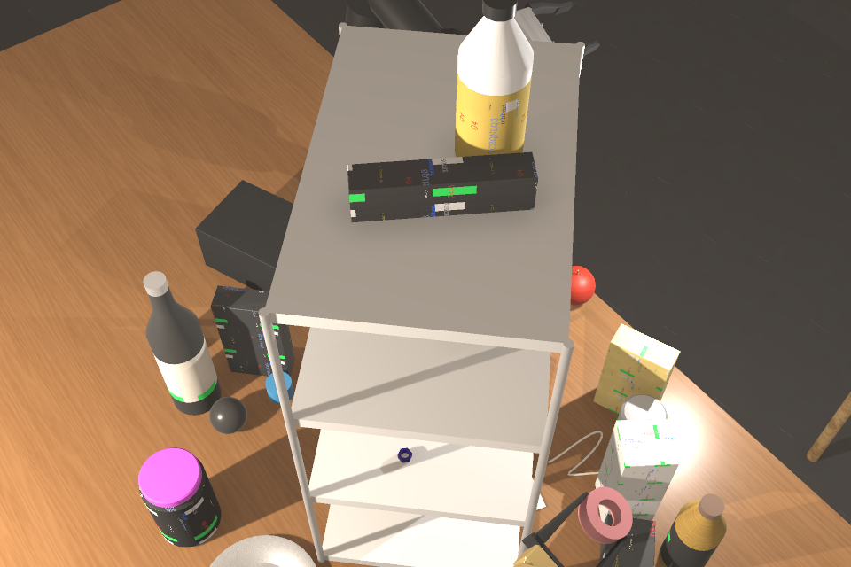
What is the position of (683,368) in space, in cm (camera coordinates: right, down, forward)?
(67.8, 22.5, 251.0)

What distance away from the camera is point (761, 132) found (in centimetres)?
304.0

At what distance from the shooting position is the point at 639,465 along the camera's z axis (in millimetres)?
1227

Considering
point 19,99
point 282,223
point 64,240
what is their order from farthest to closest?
1. point 19,99
2. point 64,240
3. point 282,223

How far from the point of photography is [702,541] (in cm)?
123.3

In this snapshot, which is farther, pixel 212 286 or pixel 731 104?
pixel 731 104

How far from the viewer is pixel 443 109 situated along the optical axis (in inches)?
40.36

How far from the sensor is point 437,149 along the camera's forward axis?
3.246ft

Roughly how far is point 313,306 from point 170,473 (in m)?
0.522

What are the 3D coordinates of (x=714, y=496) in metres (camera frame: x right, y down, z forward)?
(0.368, 0.272, 1.216)

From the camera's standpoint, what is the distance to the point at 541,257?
0.904 m

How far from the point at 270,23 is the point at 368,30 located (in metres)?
1.039

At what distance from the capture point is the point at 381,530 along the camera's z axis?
1.363 metres

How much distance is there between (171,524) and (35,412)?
0.357 metres

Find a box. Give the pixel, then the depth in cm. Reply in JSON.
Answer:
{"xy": [441, 187], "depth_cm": 90.0}

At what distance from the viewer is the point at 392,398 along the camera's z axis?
103.9 centimetres

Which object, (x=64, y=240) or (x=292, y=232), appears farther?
(x=64, y=240)

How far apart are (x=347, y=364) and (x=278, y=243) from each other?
0.554 metres

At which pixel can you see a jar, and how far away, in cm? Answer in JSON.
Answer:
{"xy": [179, 497], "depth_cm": 125.1}
